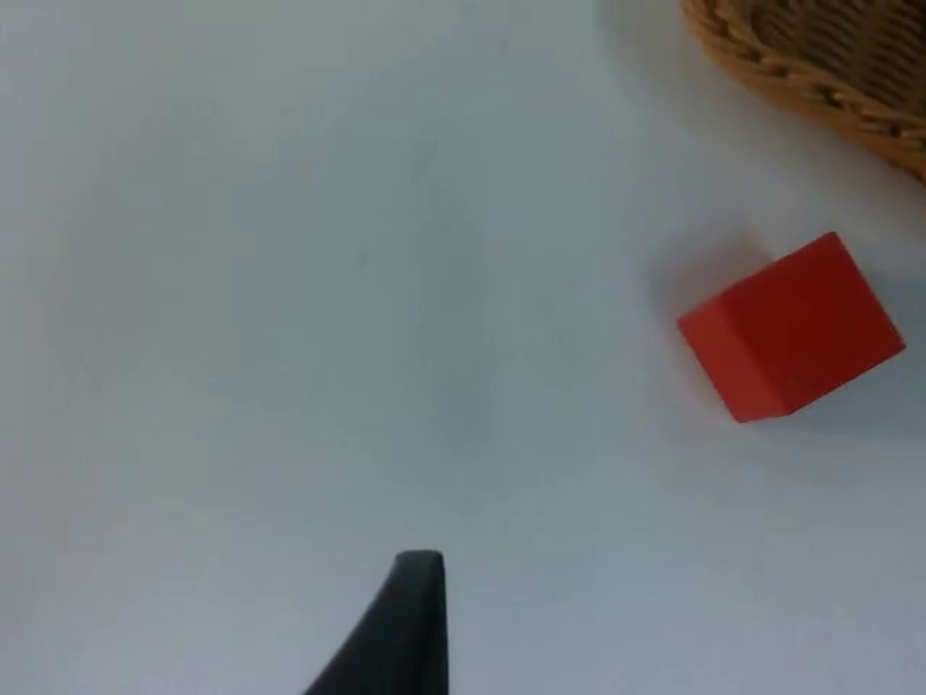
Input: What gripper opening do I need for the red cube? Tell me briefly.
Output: It measures about 0.065 m.
